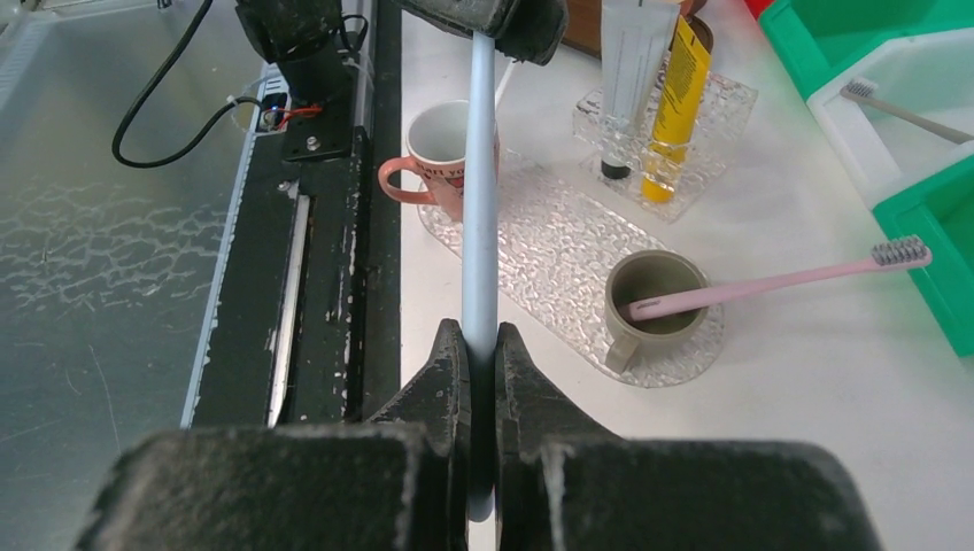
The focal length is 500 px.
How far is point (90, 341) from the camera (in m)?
0.416
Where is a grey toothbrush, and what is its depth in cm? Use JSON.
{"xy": [857, 91], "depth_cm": 39.9}
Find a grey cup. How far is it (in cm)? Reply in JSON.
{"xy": [650, 274], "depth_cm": 34.8}
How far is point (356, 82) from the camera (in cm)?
54.6
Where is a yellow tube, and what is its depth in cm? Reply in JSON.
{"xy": [685, 79], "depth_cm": 31.8}
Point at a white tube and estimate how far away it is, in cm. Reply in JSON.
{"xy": [638, 69], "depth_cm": 34.5}
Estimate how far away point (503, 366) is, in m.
0.104
